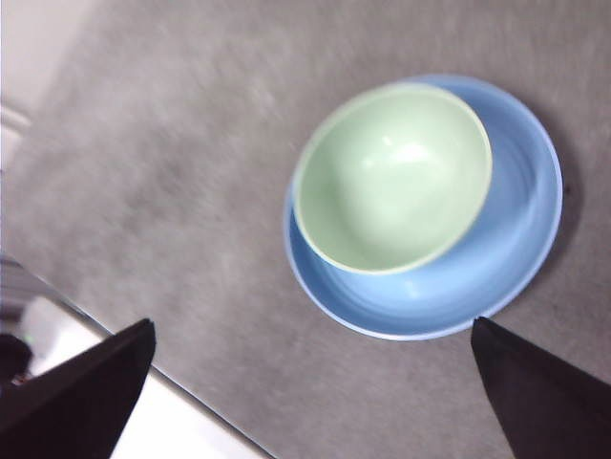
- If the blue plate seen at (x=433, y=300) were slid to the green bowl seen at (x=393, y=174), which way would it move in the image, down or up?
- up
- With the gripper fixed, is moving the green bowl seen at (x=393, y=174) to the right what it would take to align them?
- no
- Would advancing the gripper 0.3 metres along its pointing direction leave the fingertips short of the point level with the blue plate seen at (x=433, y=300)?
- no
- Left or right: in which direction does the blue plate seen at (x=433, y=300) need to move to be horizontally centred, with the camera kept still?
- left
